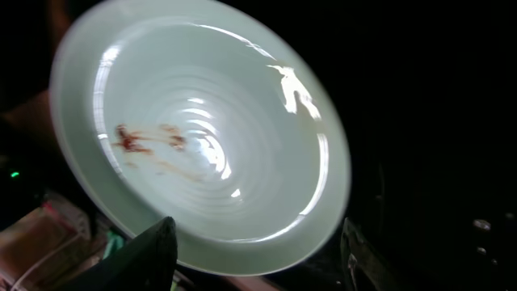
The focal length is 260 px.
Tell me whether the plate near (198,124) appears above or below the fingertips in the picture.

above

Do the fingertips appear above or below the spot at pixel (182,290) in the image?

above

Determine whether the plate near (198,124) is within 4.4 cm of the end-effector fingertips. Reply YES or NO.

NO

